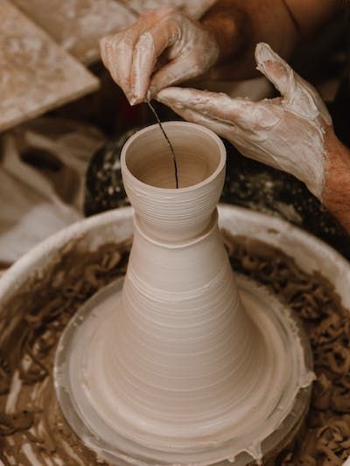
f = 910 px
The estimated length of the vase rim is 9.7 cm.
The true length of the clay vase, not its pixel size, is 34.1 cm.
Seen from the camera, the thin wire lies at a depth of 89.3 cm.
